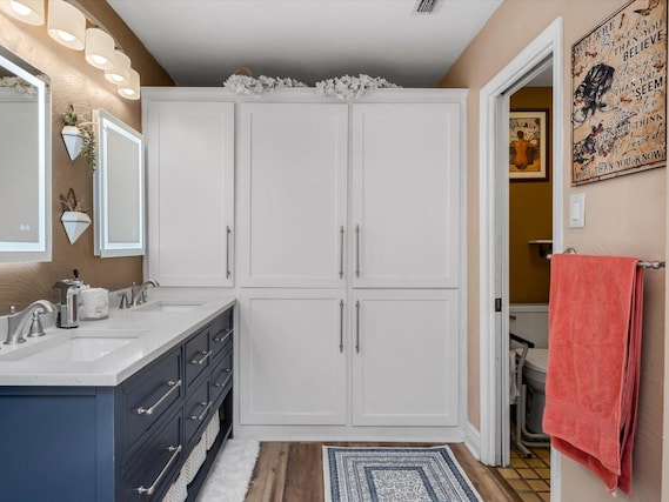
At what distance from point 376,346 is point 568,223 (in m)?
1.43

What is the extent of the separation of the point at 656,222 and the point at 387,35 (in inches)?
74.1

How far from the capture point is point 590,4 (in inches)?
61.0

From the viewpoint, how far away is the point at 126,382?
1.18 m

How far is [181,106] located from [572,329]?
248 centimetres

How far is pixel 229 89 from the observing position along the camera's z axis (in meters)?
2.70

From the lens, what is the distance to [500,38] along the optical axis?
2.29 metres

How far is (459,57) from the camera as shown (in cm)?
289

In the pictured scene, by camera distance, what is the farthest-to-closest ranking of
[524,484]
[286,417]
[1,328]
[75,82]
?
[286,417]
[524,484]
[75,82]
[1,328]

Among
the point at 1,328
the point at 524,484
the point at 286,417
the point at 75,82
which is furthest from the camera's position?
the point at 286,417

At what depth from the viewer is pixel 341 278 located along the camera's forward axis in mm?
2736

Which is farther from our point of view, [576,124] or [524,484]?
[524,484]

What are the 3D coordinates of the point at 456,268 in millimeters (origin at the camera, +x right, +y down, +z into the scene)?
(786, 114, 2760)

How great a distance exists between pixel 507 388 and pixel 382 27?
2206 millimetres

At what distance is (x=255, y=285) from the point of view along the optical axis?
2716mm

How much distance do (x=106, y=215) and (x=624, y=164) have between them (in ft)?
7.39

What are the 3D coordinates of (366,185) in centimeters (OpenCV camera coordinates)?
(20, -42, 273)

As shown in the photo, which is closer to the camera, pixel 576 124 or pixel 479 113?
pixel 576 124

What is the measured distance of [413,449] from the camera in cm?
264

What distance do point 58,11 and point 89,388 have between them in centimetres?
143

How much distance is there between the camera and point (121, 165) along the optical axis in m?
2.34

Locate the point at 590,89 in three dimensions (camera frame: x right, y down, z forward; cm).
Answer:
(92, -58, 155)

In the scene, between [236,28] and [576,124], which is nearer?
[576,124]
